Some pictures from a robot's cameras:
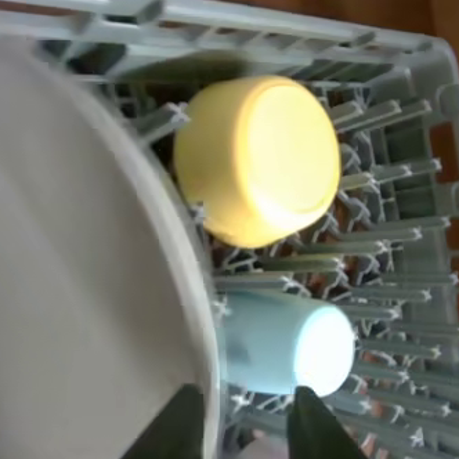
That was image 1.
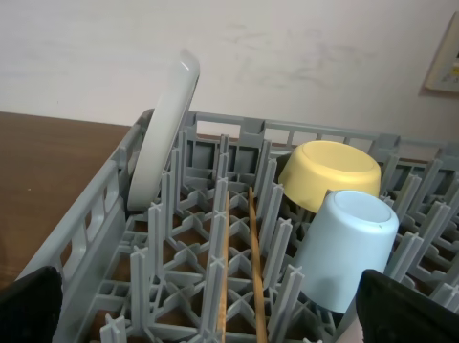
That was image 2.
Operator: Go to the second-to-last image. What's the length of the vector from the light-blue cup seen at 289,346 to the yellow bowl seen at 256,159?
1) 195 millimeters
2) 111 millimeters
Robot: 2)
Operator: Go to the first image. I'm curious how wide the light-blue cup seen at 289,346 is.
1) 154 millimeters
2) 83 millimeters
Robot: 2)
